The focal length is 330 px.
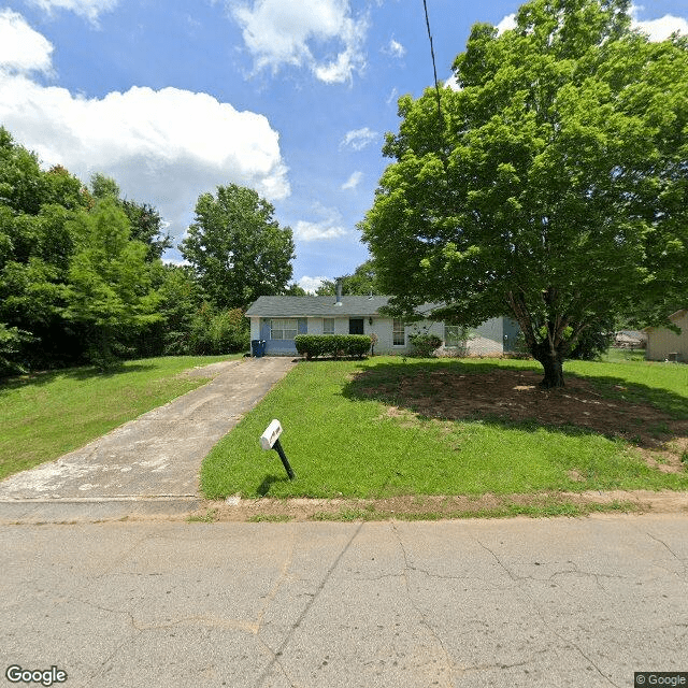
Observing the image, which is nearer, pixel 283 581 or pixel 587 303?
pixel 283 581

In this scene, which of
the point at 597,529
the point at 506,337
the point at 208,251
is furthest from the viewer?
the point at 208,251

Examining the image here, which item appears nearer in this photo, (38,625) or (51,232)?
(38,625)

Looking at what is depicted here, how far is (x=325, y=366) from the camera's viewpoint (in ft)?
50.4

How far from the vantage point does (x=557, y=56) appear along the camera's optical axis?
29.9 ft

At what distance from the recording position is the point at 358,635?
254 centimetres

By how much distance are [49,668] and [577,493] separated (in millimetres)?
6077

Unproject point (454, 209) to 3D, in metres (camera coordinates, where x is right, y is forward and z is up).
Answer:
(2.90, 8.77, 3.56)

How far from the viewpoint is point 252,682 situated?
219 centimetres

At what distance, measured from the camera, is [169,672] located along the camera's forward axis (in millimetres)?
2260

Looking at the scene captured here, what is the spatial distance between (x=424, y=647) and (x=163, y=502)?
4036 mm

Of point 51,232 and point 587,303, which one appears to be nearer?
point 587,303

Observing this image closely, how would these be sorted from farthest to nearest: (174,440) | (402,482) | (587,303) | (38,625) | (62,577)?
(587,303)
(174,440)
(402,482)
(62,577)
(38,625)

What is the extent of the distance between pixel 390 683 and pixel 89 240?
64.7 feet

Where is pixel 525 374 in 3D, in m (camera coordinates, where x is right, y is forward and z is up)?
(7.16, 13.14, -1.21)

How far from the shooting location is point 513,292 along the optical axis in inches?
383

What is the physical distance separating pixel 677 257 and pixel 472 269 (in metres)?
4.33

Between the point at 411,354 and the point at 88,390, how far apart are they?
15.9 meters

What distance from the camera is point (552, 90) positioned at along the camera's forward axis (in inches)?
325

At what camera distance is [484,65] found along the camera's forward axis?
29.6 feet

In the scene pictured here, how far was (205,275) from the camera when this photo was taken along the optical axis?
1412 inches

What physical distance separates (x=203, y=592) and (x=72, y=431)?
7411 millimetres

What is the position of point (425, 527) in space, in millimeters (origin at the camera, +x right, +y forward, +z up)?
(1004, 4113, -2267)
